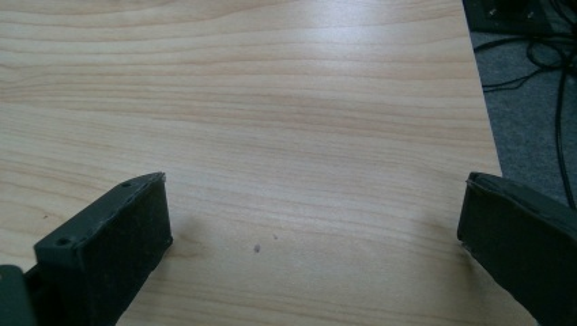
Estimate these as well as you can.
- Depth estimate for the point at x=234, y=127, please. In m, please.
= 0.120
- Need depth of the point at x=549, y=110 from the camera. In m, please.
= 1.051
- How far apart, point to point, are the point at x=549, y=110 and the point at x=174, y=264, in m?
= 1.379
- Let me know the depth of the point at x=123, y=42. In m, please.
= 0.144
- What distance is the point at x=207, y=139 from the camera at, in m?
= 0.118
- The point at x=370, y=135 — depth, in m?
= 0.118
- How far does the point at x=174, y=264 lie from the point of view of this shot, in m?
= 0.096
